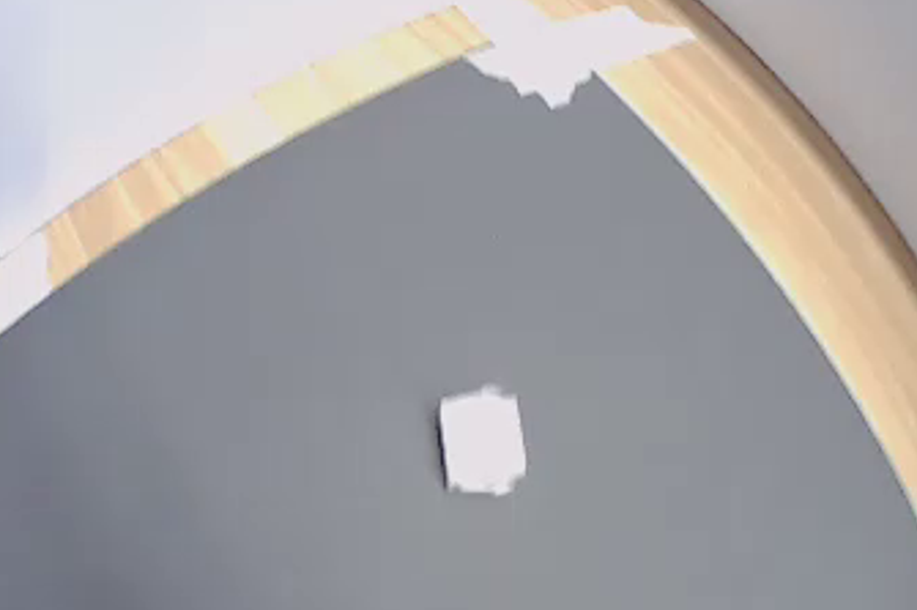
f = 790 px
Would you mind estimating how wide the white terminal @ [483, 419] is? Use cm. 2.5
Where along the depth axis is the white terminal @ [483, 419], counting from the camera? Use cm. 25.0
